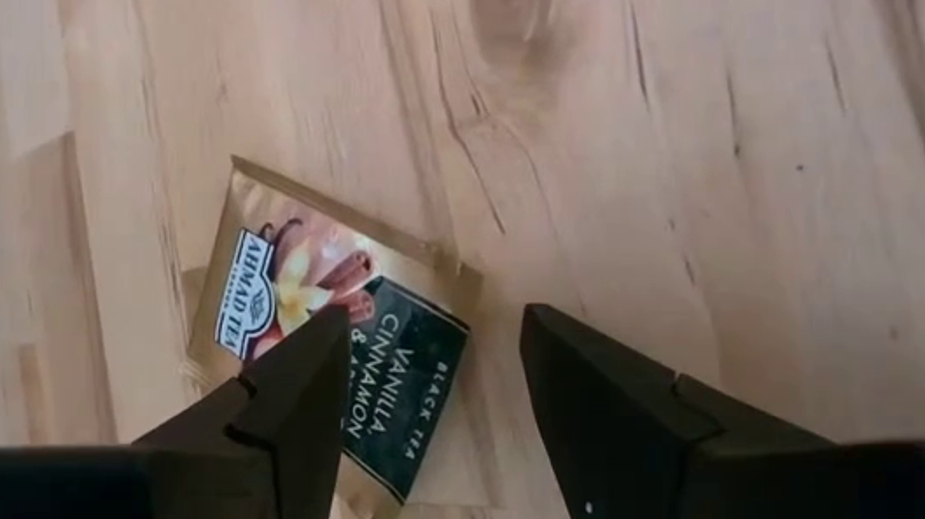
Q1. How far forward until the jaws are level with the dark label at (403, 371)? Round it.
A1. Looks like 1 cm.

